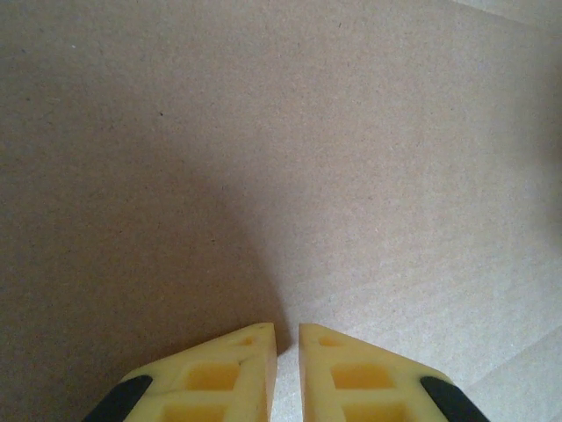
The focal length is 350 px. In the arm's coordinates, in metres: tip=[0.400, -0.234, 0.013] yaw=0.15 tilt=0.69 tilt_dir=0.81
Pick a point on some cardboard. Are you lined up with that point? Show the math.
Cardboard: at (223, 166)
Where the gripper would land if lowered vertically: (276, 334)
Error right in the picture ≈ -0.015 m
Error up in the picture ≈ 0.046 m
Picture right, in the arm's axes = (cos(yaw), sin(yaw)) = (cos(0.15), sin(0.15)) = (0.989, 0.149)
Picture up, in the arm's axes = (-sin(yaw), cos(yaw)) = (-0.149, 0.989)
Move = error right × picture right + error up × picture up = -0.015 × (0.989, 0.149) + 0.046 × (-0.149, 0.989) = (-0.022, 0.043) m
Target = tip + move = (0.400, -0.234) + (-0.022, 0.043) = (0.378, -0.191) m
Distance to move = √((-0.022)² + 0.043²) = 0.048 m
Lined up (within 0.02 m)? 0.048 ≥ 0.02, so no
